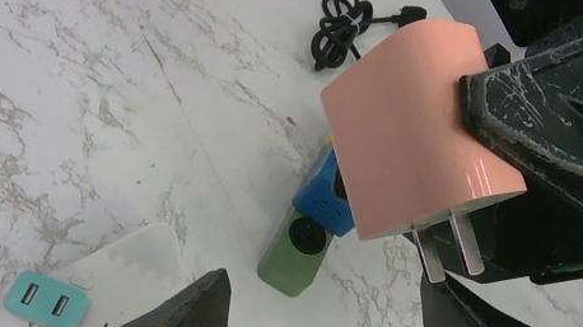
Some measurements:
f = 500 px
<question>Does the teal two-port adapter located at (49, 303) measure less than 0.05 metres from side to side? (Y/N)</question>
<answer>Y.</answer>
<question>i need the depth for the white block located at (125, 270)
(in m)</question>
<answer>0.357</answer>
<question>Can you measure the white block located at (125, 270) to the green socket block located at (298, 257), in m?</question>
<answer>0.148</answer>
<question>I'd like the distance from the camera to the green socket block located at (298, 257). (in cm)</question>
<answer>44.5</answer>
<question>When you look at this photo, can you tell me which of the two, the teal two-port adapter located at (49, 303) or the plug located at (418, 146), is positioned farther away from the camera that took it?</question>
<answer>teal two-port adapter</answer>
